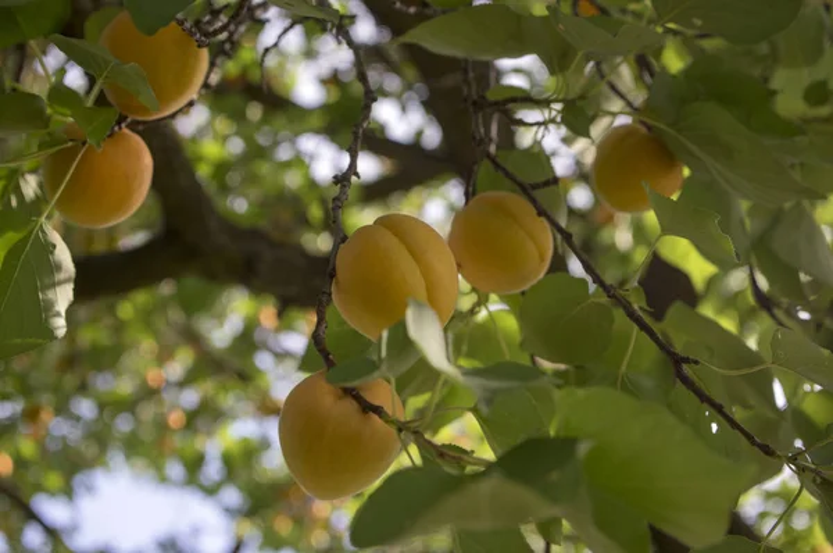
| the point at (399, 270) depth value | 0.48m |
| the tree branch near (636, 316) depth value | 0.55m |
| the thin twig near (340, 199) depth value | 0.51m |
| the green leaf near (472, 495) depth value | 0.35m |
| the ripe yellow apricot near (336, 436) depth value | 0.47m |
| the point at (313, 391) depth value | 0.48m |
